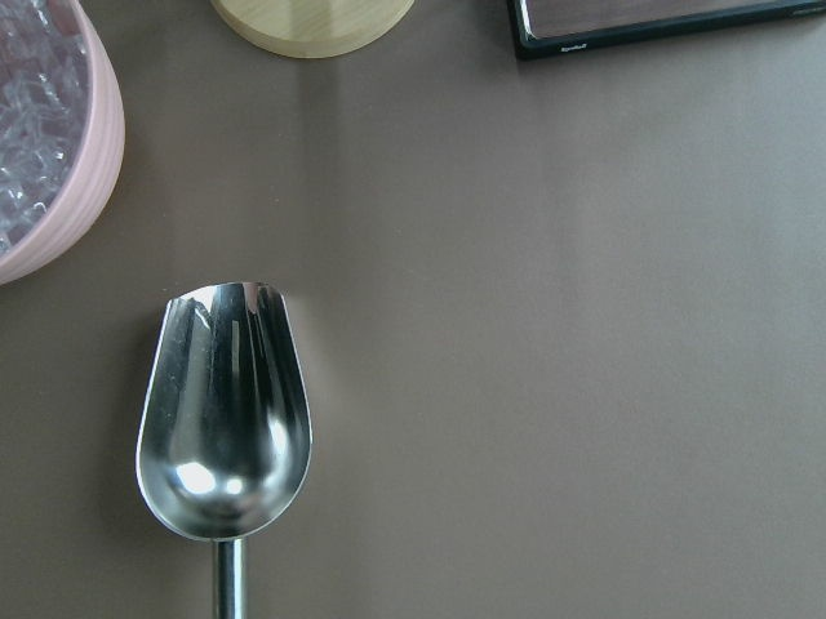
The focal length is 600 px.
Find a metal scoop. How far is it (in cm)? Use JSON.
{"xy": [225, 439], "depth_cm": 33.9}
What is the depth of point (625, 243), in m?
0.366
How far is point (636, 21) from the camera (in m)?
0.365
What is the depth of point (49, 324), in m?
0.372
